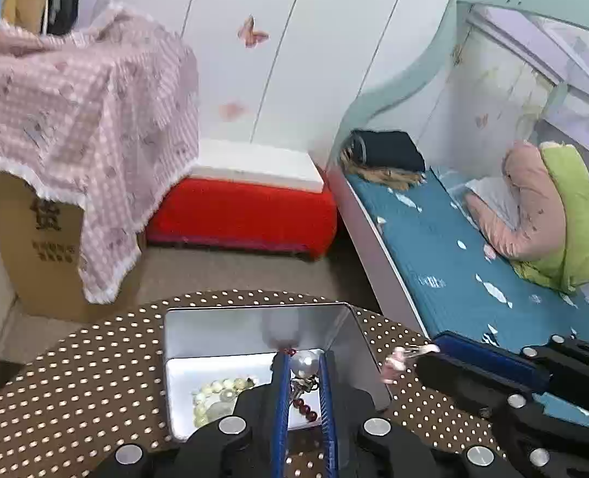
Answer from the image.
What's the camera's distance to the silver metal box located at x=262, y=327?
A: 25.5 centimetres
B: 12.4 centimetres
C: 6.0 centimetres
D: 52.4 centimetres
A
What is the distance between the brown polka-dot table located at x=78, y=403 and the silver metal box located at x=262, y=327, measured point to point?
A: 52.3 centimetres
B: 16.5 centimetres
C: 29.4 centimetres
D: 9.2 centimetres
B
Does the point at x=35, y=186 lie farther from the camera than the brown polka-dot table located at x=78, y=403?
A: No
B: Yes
B
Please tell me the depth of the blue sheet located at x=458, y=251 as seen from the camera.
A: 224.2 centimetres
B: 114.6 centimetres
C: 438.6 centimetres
B
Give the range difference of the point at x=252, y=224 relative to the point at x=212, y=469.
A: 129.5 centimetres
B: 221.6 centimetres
A
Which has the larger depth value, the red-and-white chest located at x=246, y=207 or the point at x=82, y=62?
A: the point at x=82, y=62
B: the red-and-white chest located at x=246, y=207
B
